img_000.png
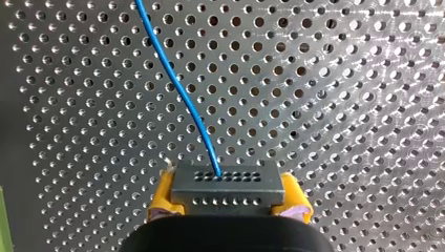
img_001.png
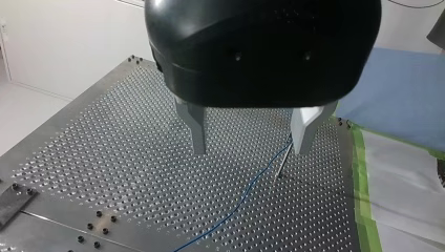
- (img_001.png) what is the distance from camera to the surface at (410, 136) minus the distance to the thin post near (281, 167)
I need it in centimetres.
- 40.4 cm
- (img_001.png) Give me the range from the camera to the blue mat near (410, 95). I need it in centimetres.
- 130.6 cm
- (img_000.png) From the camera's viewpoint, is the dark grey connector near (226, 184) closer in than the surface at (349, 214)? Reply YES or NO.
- YES
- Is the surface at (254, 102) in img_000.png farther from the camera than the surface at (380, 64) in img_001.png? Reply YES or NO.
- NO
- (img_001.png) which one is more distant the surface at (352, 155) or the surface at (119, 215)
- The surface at (352, 155)
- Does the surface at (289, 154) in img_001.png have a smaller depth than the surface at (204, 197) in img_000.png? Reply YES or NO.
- NO
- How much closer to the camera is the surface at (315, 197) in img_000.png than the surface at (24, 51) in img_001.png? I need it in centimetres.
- 155.2 cm
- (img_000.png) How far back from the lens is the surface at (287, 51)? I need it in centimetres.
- 27.0 cm
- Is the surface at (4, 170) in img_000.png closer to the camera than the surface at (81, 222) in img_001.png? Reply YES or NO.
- YES
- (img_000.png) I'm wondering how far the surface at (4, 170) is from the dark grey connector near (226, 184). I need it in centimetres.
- 32.7 cm
